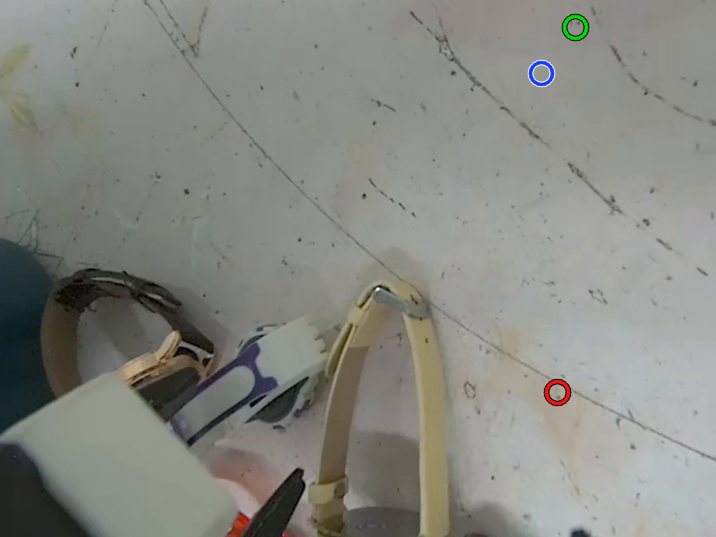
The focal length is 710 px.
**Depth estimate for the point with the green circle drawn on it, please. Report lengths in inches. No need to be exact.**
Around 8 inches

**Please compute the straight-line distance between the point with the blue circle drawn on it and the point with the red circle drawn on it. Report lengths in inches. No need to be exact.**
Around 4 inches

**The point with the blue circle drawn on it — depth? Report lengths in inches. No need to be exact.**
Around 8 inches

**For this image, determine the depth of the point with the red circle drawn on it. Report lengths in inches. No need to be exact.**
Around 8 inches

